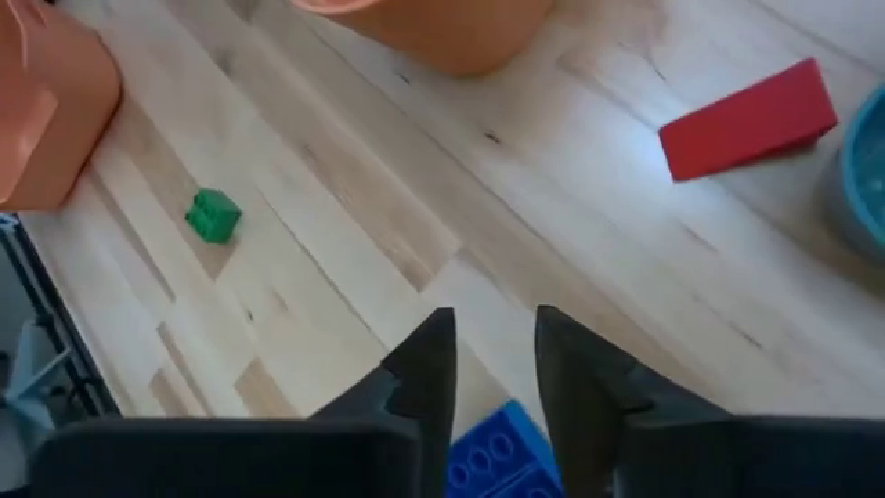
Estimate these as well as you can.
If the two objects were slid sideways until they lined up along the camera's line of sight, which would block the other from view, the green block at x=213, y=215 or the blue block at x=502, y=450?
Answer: The blue block.
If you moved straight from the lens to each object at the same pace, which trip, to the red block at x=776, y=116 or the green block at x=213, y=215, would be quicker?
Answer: The red block.
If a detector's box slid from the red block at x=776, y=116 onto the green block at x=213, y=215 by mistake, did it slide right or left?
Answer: Left.
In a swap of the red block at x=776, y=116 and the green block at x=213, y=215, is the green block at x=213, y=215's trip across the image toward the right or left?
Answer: Right.
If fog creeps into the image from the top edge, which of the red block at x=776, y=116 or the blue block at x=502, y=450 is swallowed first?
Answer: The red block.
